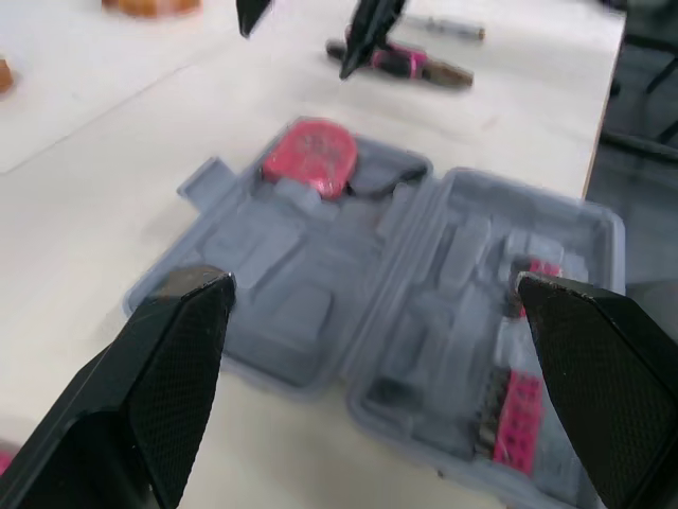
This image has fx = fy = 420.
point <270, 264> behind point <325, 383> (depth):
50 millimetres
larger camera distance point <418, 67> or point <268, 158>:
point <418, 67>
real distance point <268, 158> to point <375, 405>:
189 millimetres
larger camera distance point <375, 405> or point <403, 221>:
point <403, 221>
